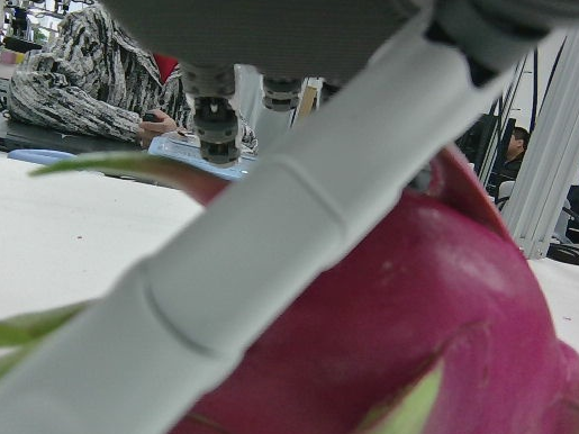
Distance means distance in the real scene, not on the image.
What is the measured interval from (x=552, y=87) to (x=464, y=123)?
644 millimetres

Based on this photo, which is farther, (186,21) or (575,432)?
(575,432)

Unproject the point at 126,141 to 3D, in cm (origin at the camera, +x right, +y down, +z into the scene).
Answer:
(-34.9, -16.3, 110.8)

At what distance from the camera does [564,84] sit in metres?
0.616

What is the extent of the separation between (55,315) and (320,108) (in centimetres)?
9.8

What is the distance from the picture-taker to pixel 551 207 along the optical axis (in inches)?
25.69

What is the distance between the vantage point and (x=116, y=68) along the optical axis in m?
1.160

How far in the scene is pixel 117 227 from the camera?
0.367 meters

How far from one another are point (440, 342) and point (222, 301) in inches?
1.81

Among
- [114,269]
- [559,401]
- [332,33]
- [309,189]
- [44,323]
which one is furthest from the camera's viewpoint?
[114,269]

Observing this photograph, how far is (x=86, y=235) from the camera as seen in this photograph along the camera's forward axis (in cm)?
33.6

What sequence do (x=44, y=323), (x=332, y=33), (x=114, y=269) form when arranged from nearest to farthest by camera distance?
(x=332, y=33) → (x=44, y=323) → (x=114, y=269)

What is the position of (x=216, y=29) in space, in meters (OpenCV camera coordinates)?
(-0.013, -0.034, 0.092)

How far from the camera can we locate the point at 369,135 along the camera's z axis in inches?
2.59

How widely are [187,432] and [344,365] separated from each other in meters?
0.040

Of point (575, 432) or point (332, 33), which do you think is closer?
point (332, 33)

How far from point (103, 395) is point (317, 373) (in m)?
0.043

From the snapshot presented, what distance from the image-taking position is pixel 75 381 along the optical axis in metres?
0.061

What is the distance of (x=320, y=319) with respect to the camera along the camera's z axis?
94 mm

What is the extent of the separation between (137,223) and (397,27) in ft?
1.082

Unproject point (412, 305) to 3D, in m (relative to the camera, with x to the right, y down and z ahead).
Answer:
(0.021, 0.015, 0.092)

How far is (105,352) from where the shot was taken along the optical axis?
6.2cm

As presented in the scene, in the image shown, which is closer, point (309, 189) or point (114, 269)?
point (309, 189)
